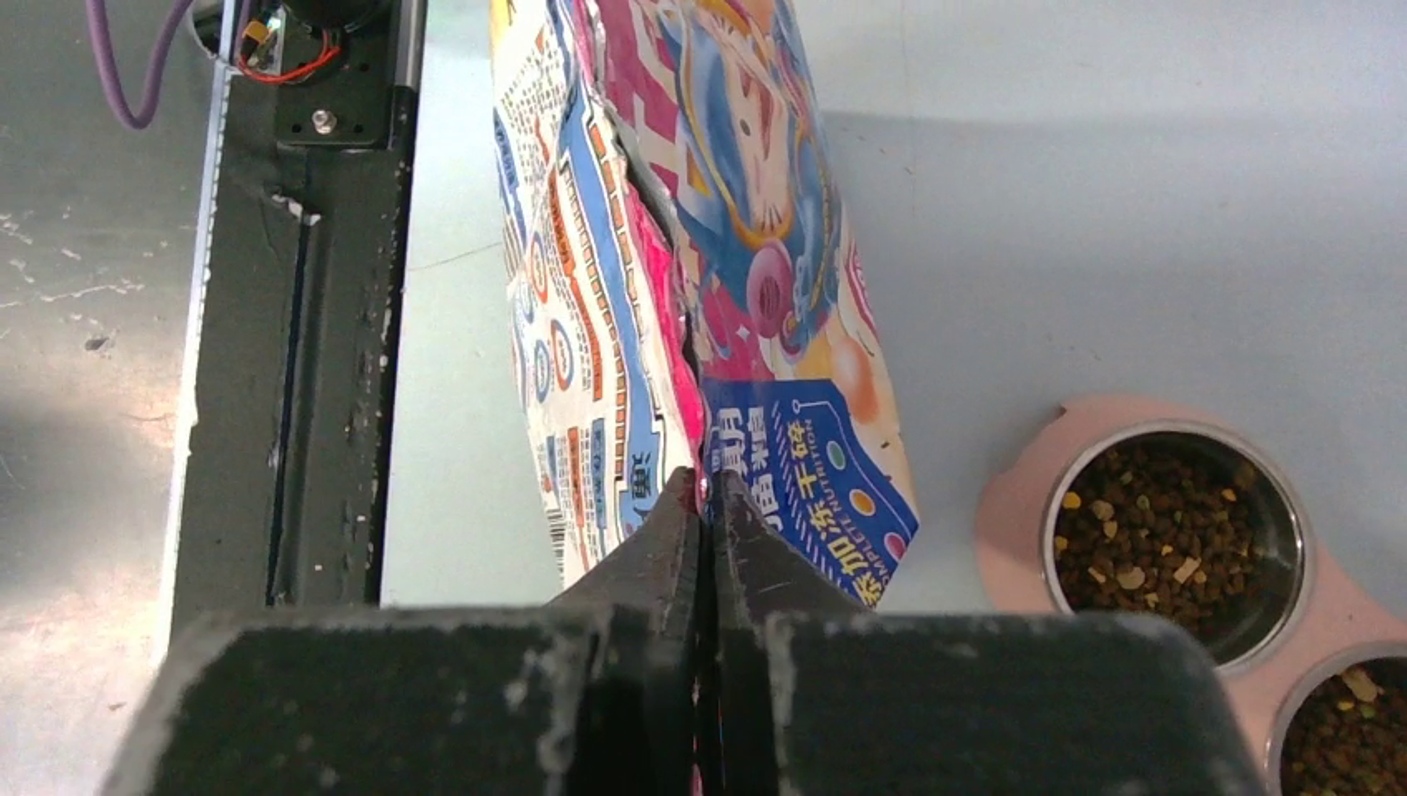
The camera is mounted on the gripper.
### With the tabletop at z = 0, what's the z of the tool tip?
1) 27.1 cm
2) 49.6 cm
1

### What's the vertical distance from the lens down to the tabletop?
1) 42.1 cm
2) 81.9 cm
1

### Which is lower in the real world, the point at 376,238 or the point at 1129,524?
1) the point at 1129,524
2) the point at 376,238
2

